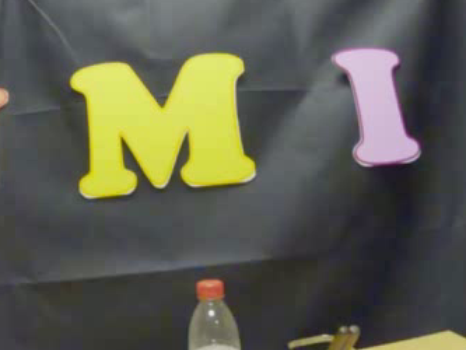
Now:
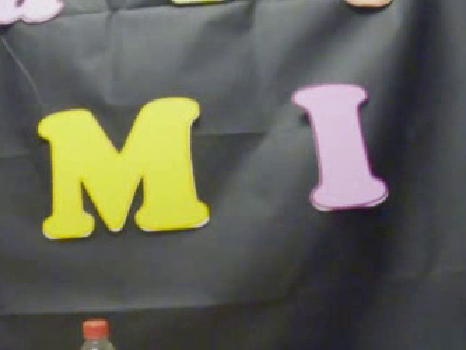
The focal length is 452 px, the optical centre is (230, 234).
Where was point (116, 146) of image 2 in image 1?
[159, 100]
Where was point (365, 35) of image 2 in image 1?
[393, 4]
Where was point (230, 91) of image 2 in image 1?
[270, 50]
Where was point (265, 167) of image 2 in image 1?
[308, 123]
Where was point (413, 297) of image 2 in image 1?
[440, 248]
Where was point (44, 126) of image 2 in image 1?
[77, 80]
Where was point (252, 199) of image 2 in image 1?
[297, 154]
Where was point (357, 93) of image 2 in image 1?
[391, 57]
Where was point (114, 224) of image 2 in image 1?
[158, 180]
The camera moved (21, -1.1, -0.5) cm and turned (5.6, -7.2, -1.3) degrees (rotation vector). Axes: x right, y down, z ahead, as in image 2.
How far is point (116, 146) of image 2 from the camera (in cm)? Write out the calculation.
In image 1: (159, 100)
Lens distortion: too large to triangulate
Depth: about 91.5 cm
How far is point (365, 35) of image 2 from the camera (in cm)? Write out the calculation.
In image 1: (393, 4)
Lens distortion: too large to triangulate
Depth: about 91.3 cm
